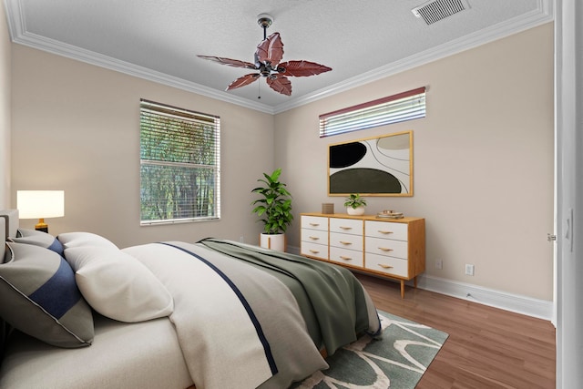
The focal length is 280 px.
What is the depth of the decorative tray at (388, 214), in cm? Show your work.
Opposite edges: (377, 214), (403, 215)
Actual size ≈ 29.6 cm
Size in the image = √((403 − 377)² + (215 − 214)²) = 26 px
Distance = focal length × actual size / size in the image = 280 × 29.6 / 26 = 318.8 cm
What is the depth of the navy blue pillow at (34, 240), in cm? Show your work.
Opposite edges: (9, 239), (63, 254)
Actual size ≈ 30.4 cm
Size in the image = √((63 − 9)² + (254 − 239)²) = 56 px
Distance = focal length × actual size / size in the image = 280 × 30.4 / 56 = 152.0 cm
